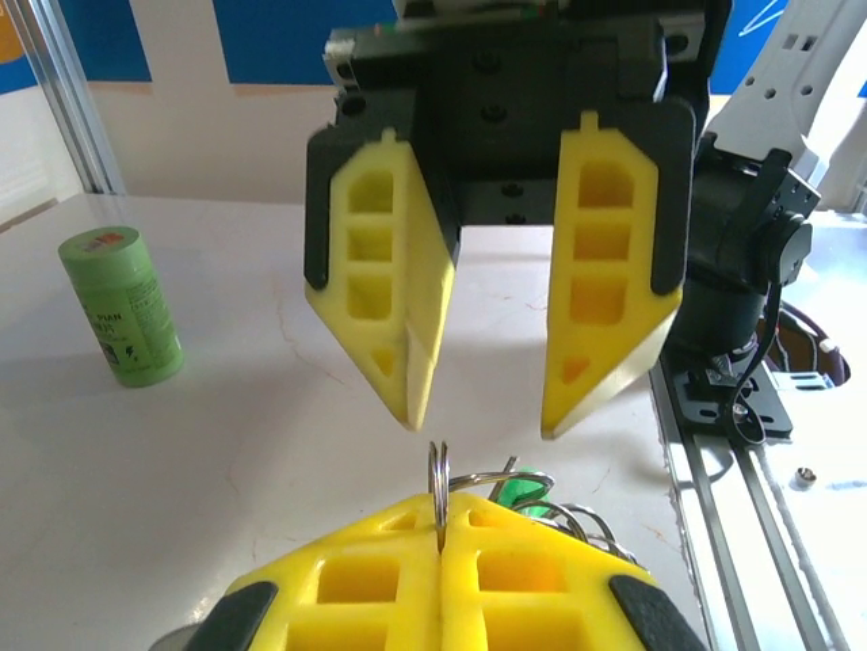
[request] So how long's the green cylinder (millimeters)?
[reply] 113 millimeters.
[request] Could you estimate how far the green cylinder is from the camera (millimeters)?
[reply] 335 millimeters.
